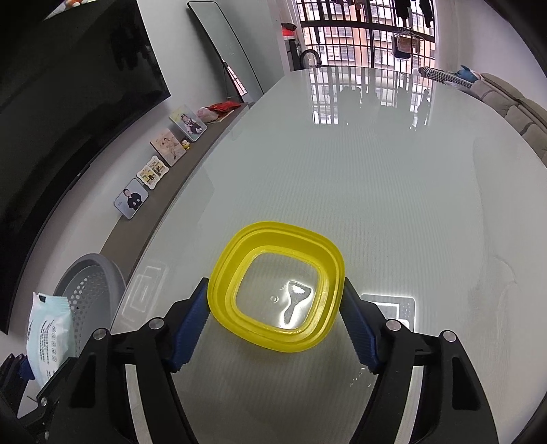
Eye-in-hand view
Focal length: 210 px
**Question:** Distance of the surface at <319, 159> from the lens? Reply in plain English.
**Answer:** The range from the camera to the surface at <319, 159> is 8.6 inches.

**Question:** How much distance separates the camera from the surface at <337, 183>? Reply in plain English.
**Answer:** In camera coordinates, the surface at <337, 183> has a depth of 7.6 inches.

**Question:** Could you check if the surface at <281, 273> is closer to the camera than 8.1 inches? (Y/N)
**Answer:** Y.

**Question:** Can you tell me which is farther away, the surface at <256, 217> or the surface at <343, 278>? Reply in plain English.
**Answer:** In this photo, of the surface at <256, 217> and the surface at <343, 278>, the more distant one is the surface at <256, 217>.

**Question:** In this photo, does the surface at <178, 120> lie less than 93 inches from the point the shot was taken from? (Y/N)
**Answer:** Y.

